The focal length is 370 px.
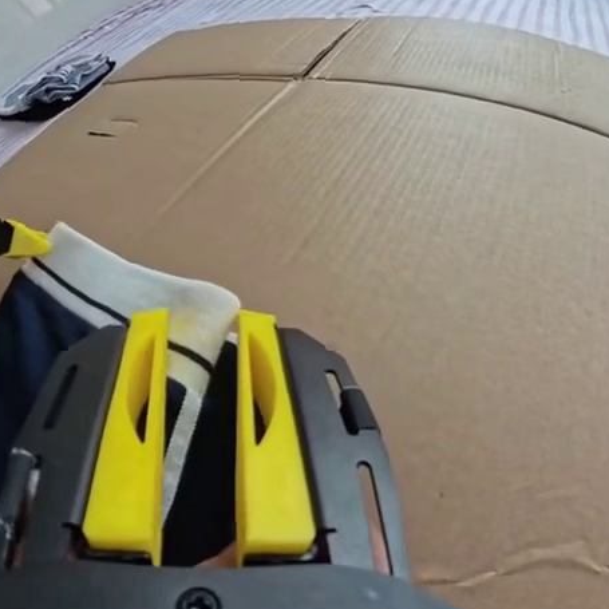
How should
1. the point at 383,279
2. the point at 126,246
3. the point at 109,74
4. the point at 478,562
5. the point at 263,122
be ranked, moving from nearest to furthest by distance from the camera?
the point at 478,562 → the point at 383,279 → the point at 126,246 → the point at 263,122 → the point at 109,74

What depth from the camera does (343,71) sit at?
2.191ft

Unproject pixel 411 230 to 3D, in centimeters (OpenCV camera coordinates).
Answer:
(11.9, -7.9, 41.1)

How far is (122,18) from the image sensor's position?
4.992 feet

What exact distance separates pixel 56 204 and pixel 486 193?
0.70 m

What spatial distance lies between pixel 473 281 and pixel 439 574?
0.26 meters

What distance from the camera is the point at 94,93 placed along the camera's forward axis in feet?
3.08

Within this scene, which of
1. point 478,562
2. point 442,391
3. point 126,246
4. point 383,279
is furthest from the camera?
point 126,246

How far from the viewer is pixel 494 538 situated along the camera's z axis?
0.23 meters

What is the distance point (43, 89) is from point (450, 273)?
126.3cm

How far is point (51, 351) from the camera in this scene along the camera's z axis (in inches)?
12.18

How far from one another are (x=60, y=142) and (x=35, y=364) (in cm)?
73.4

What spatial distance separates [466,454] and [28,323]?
17.53 inches

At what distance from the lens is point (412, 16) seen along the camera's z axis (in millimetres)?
795

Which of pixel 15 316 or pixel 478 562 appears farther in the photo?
pixel 15 316

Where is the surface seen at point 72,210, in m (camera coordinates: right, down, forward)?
(-0.392, -0.171, 0.553)

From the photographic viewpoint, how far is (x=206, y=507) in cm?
23.3

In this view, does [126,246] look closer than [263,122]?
Yes

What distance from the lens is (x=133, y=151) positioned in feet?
2.07

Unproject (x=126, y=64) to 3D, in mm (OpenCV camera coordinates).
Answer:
(-541, -820, 1013)

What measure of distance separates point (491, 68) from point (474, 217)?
429mm

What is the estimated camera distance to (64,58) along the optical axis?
128.1 cm
